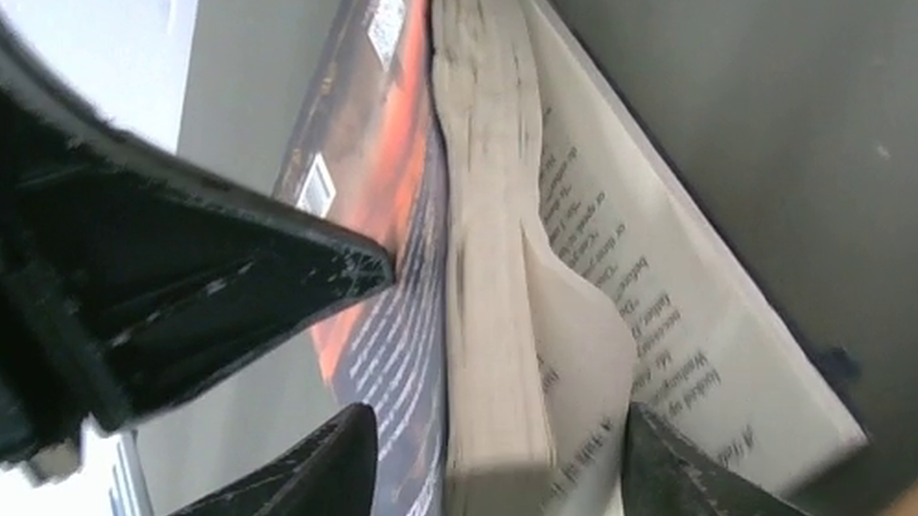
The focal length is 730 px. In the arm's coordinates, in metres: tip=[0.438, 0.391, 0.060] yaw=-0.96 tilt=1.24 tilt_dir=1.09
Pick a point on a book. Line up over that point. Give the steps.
Book: pixel (570, 286)
Where the gripper would land: (496, 417)
Gap right in the picture ≈ 0.010 m
Gap up in the picture ≈ 0.027 m
Picture right, in the arm's axes = (cos(yaw), sin(yaw)) = (cos(-0.96), sin(-0.96)) = (0.574, -0.819)
Picture up, in the arm's axes = (-sin(yaw), cos(yaw)) = (0.819, 0.574)
Move = gap right × picture right + gap up × picture up = 0.010 × (0.574, -0.819) + 0.027 × (0.819, 0.574) = (0.028, 0.007) m
Target = tip + move = (0.438, 0.391) + (0.028, 0.007) = (0.466, 0.398) m
Length of the move = √(0.028² + 0.007²) = 0.029 m
Lined up already (within 0.02 m)? 0.029 ≥ 0.02, so no
